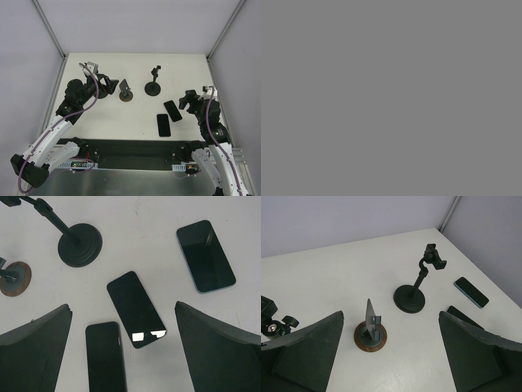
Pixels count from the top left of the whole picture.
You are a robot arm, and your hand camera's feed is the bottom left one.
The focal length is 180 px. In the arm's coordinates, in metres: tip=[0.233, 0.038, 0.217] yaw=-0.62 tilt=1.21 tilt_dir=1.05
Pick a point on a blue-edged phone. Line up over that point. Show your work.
Blue-edged phone: at (205, 256)
Where the gripper would land: (150, 327)
Error right in the image ≈ 0.111 m
Error up in the image ≈ 0.130 m
Image right, in the arm's axes = (cos(yaw), sin(yaw)) = (cos(-0.62), sin(-0.62)) = (0.814, -0.581)
Image up, in the arm's axes = (-sin(yaw), cos(yaw)) = (0.581, 0.814)
Move = error right · image right + error up · image up = 0.111 · (0.814, -0.581) + 0.130 · (0.581, 0.814) = (0.166, 0.041) m
New position = tip + move = (0.233, 0.038) + (0.166, 0.041) = (0.399, 0.079) m
Distance to move = √(0.166² + 0.041²) = 0.171 m
Lined up before moving (within 0.02 m)? 0.171 ≥ 0.02, so no
